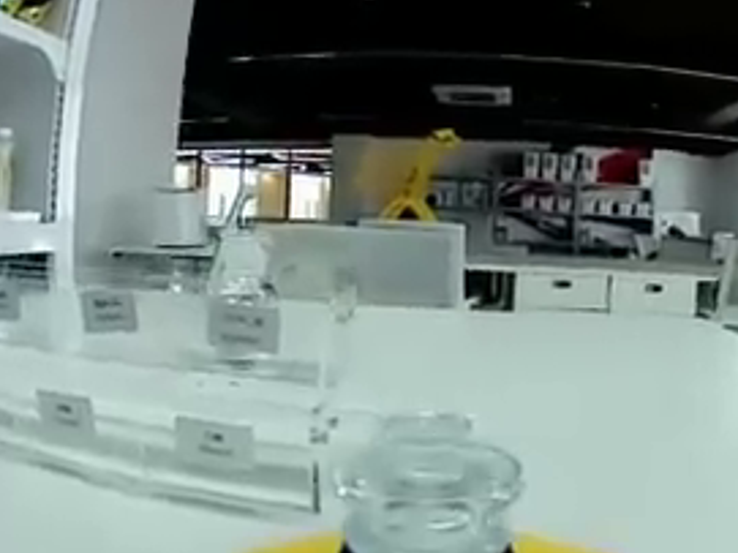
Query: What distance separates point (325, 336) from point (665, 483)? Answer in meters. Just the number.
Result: 0.248
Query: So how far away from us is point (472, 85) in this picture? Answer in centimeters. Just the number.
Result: 484.8
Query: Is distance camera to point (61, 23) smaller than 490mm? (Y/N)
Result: N
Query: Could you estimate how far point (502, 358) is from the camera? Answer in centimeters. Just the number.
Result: 71.1
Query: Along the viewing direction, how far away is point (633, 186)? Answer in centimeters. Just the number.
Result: 466.2
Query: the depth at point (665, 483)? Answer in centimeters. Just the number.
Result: 33.2
